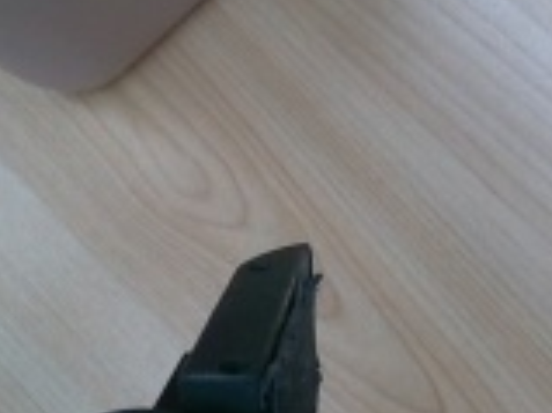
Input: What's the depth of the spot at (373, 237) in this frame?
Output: 0.212 m
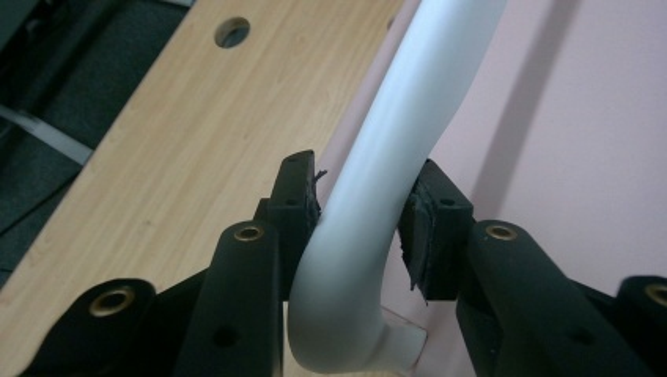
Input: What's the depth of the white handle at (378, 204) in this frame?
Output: 0.089 m
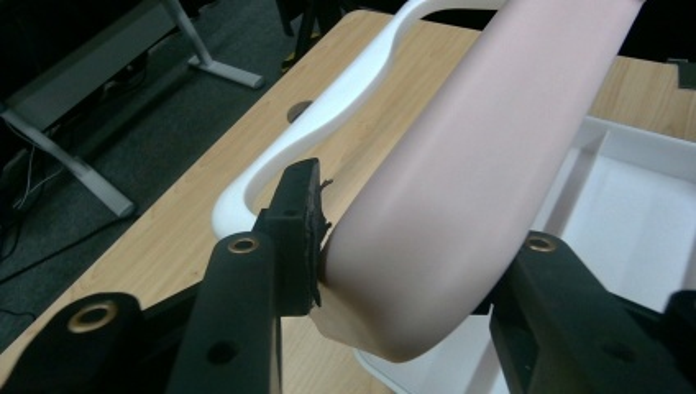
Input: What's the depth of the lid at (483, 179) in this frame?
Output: 0.078 m
